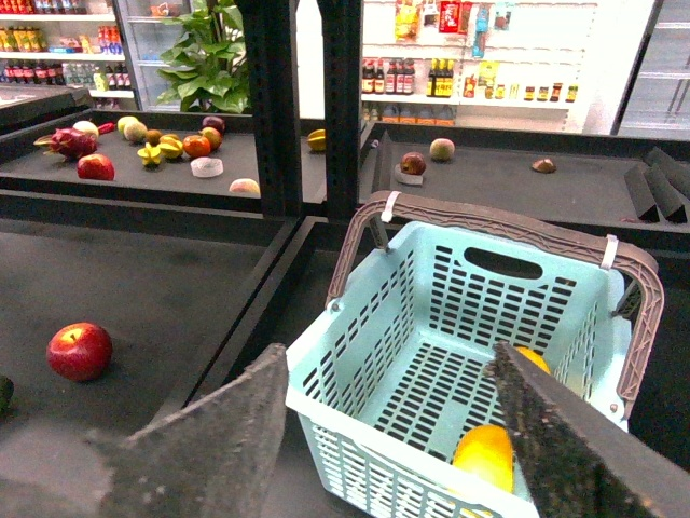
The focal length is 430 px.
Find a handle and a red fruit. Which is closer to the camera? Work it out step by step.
Handle: pixel (583, 247), depth ≈ 35.8 cm
Red fruit: pixel (80, 350), depth ≈ 59.9 cm
Depths: 35.8 < 59.9
Answer: handle
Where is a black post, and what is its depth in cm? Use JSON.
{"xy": [270, 21], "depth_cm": 75.8}
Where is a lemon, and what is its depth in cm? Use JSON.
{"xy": [485, 448], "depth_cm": 46.3}
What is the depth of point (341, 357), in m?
0.48
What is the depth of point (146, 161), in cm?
138.2
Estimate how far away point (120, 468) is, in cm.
7.3
